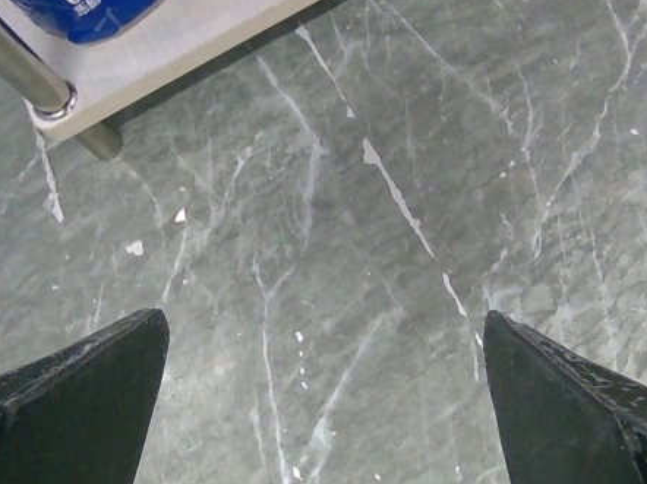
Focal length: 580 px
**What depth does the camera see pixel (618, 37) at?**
About 403 mm.

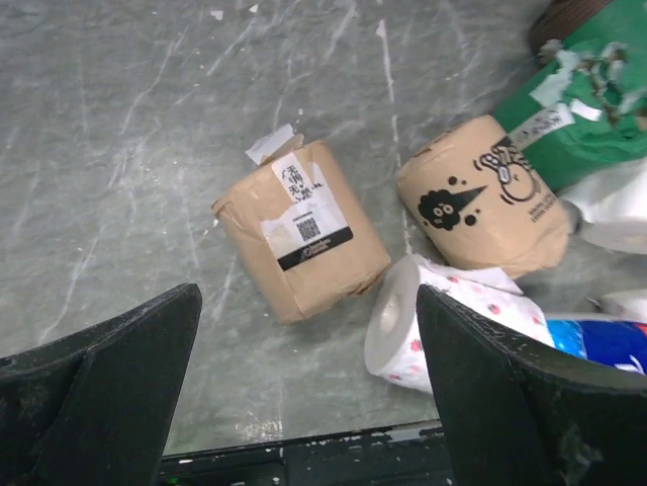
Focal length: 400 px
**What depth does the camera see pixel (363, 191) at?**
About 410 mm.

